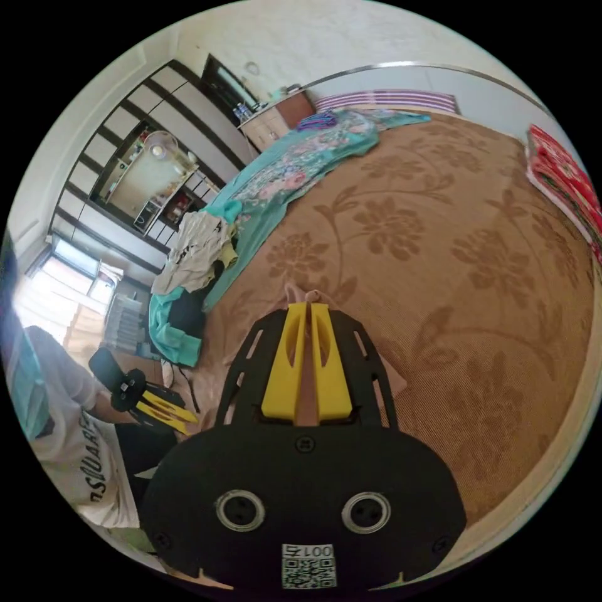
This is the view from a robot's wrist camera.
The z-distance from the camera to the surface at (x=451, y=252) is 314 mm.
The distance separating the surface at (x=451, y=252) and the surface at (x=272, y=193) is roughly 780 mm.
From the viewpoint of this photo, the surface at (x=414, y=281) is 341 mm away.
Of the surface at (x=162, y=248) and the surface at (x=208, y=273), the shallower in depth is the surface at (x=208, y=273).
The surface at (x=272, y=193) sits 749 mm from the camera.
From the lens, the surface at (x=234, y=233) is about 766 mm away.
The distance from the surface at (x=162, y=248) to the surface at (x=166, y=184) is 1507 mm.
